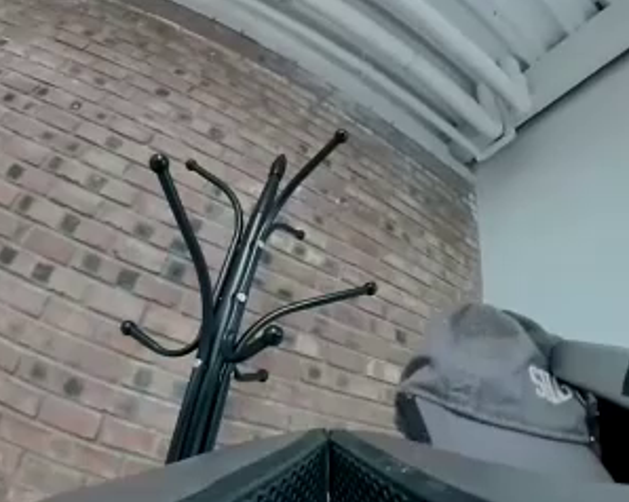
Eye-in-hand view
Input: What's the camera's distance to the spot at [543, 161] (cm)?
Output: I'd estimate 124.6 centimetres.
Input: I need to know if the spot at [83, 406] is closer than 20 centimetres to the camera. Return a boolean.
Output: False
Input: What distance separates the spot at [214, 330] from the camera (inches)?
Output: About 15.1 inches.
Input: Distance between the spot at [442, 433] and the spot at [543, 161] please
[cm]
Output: roughly 155.9 centimetres
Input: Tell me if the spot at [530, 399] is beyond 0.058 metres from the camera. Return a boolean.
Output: True
